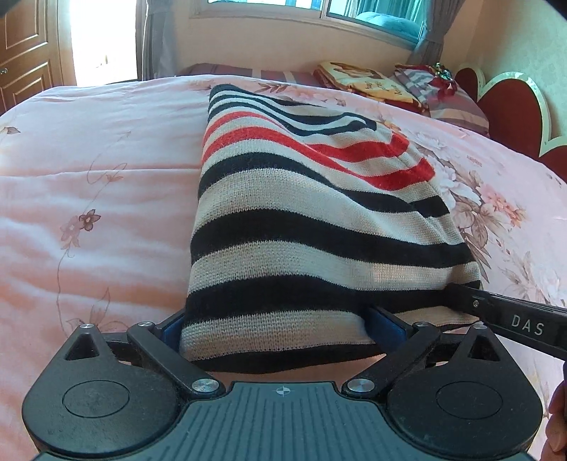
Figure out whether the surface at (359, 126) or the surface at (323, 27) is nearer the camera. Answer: The surface at (359, 126).
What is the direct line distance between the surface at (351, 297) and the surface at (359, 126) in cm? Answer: Around 18.9 cm.
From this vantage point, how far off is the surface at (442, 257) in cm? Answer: Around 16.0 cm.
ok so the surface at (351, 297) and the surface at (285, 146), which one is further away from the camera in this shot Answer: The surface at (285, 146).
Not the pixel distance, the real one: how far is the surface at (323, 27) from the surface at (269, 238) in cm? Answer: Around 191.9 cm.
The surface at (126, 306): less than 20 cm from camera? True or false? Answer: True.
